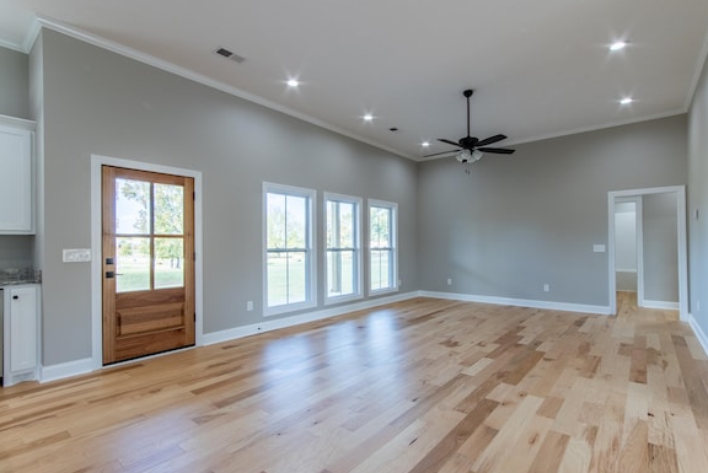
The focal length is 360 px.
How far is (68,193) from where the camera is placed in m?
3.65

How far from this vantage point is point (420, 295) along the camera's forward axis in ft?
27.9

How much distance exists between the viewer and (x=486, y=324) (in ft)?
18.0

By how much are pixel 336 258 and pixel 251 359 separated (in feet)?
9.40

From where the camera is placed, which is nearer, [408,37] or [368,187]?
[408,37]

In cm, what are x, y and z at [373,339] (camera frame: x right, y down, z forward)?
(26, 136, 473)

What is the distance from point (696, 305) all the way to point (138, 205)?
736 centimetres

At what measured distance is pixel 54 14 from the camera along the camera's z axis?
11.3 ft

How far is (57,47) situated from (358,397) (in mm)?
4331

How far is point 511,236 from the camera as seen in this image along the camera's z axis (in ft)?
23.6

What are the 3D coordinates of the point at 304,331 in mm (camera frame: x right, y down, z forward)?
(-713, 1372, 5264)

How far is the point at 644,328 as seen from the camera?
513 cm

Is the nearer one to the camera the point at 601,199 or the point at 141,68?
the point at 141,68

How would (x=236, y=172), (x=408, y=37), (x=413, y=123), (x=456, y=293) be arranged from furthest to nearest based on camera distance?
(x=456, y=293) > (x=413, y=123) > (x=236, y=172) > (x=408, y=37)

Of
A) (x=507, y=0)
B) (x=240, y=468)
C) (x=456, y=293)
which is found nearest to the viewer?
(x=240, y=468)

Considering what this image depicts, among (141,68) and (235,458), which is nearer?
(235,458)

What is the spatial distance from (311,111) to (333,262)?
8.47 ft

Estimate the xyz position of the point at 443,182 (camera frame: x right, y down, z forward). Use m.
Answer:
(2.06, -1.24, 8.24)

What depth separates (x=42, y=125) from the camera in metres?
3.54

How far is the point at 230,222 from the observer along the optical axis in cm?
492

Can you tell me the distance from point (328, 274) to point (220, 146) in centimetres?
273

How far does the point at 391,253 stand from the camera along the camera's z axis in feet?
26.1

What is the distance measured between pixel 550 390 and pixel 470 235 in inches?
197
